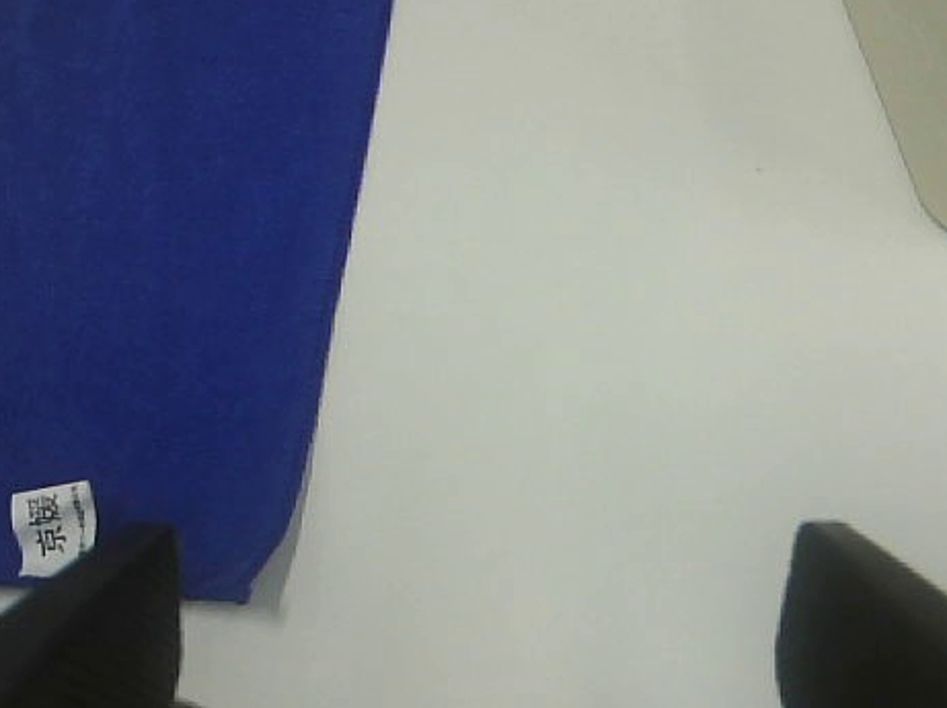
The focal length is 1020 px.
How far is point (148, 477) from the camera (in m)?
0.36
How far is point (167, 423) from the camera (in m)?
0.37
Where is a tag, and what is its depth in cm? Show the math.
Pixel: (52, 530)
Opposite edges: (15, 537), (98, 523)
Apparent span = √((98 - 15)² + (537 - 523)²) = 84 px
Real span ≈ 2.7 cm
Depth = focal length × real span / apparent span = 1020 × 2.7 / 84 = 32.8 cm
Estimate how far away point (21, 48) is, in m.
0.48
